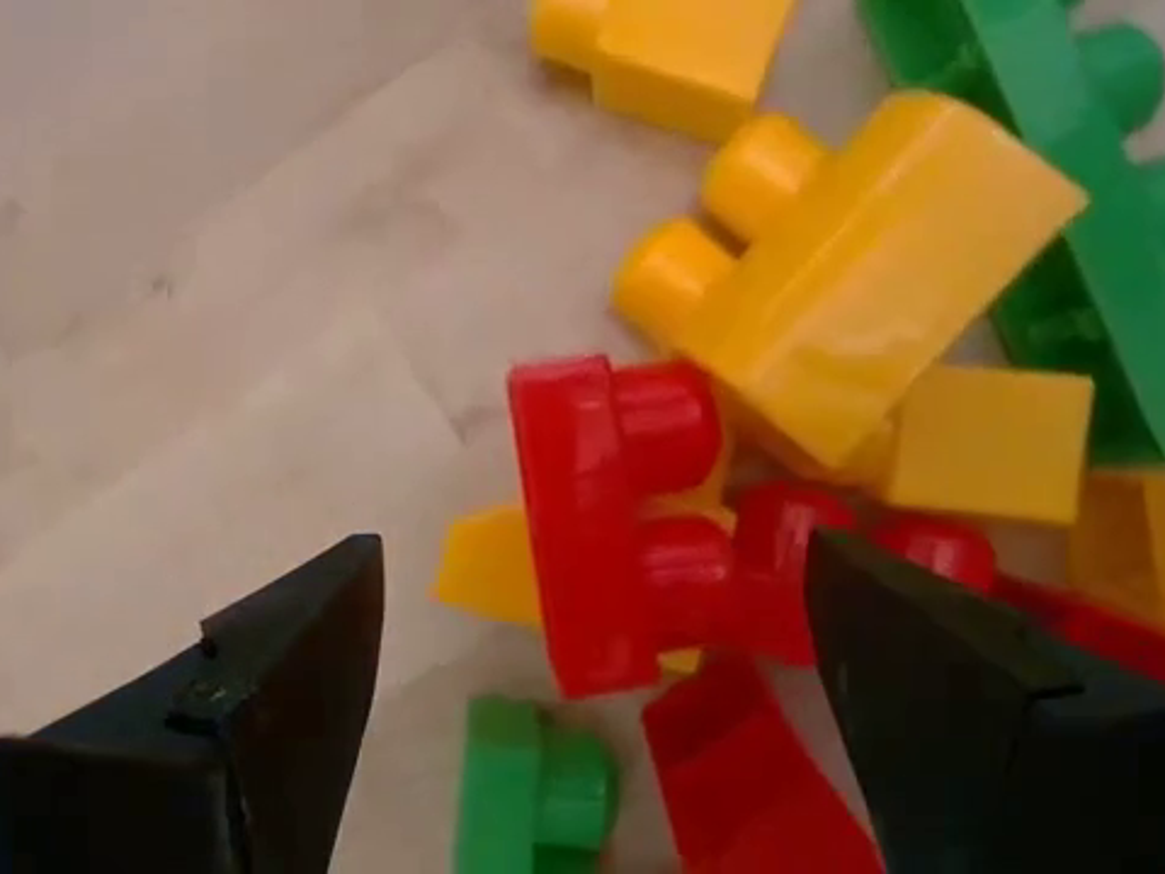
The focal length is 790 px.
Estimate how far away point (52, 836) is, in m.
0.04
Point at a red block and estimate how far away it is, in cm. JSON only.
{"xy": [760, 816], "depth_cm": 15.3}
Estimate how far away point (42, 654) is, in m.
0.23
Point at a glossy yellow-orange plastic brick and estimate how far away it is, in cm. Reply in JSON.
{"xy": [896, 226], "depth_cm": 13.7}
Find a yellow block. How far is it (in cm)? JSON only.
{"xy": [989, 460], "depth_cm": 16.3}
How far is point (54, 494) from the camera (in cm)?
22.7
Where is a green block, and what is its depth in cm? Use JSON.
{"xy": [1095, 316], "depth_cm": 16.1}
